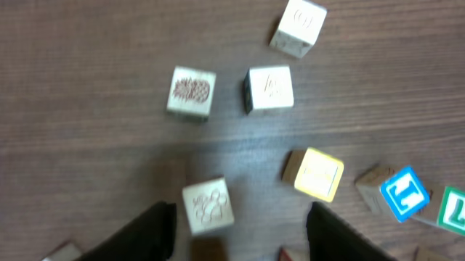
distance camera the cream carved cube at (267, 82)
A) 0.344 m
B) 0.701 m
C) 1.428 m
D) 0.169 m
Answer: D)
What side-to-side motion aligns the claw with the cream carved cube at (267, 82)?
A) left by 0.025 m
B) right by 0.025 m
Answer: B)
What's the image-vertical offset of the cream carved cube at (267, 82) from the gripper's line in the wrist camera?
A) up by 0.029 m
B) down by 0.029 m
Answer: A)
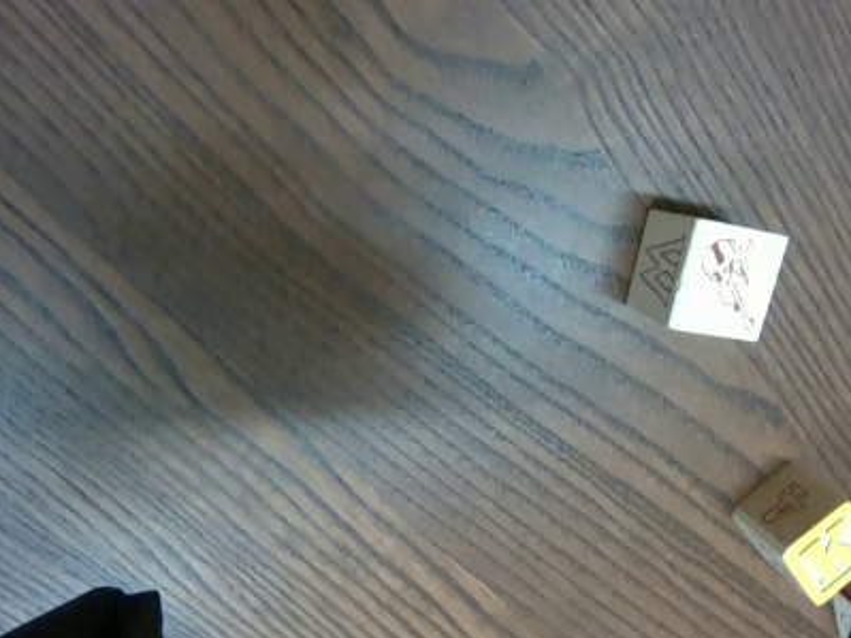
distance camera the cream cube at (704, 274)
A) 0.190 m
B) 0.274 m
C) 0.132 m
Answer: A)
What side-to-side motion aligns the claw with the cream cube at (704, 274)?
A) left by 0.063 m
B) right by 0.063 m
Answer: B)
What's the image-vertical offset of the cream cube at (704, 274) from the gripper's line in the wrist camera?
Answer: up by 0.016 m
